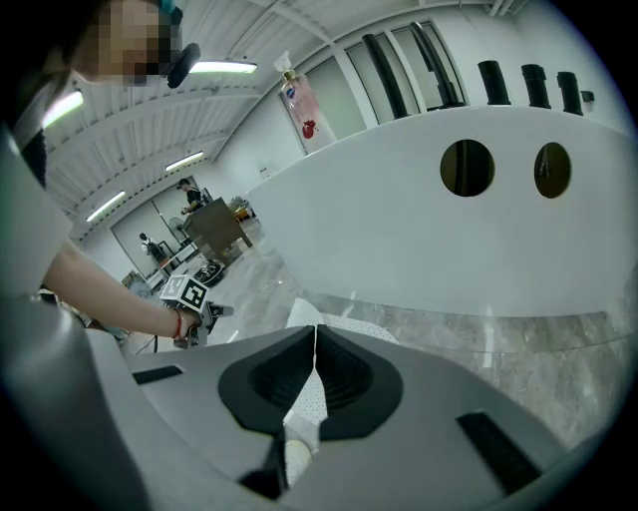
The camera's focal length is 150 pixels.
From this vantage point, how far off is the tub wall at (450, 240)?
27.9 cm
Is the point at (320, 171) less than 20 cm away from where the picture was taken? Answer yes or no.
no
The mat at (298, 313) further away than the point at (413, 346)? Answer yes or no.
yes
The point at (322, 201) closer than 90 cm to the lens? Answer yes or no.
yes
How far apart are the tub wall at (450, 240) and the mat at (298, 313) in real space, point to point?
66.2 cm
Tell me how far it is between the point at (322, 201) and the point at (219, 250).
173.9 cm
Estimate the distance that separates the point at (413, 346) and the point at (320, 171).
58.0 cm
